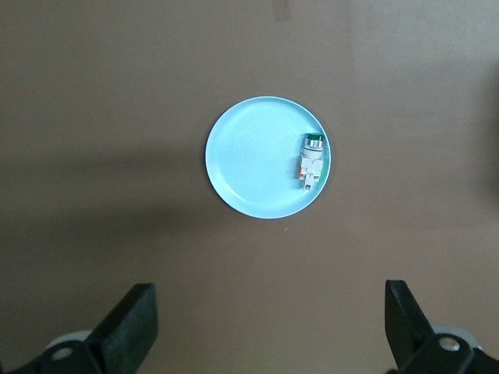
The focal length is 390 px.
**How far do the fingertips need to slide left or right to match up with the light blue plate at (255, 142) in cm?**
left by 5.3 cm

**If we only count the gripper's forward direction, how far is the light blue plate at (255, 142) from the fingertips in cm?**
42.0 cm

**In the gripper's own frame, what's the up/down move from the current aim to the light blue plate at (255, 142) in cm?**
up by 2.8 cm

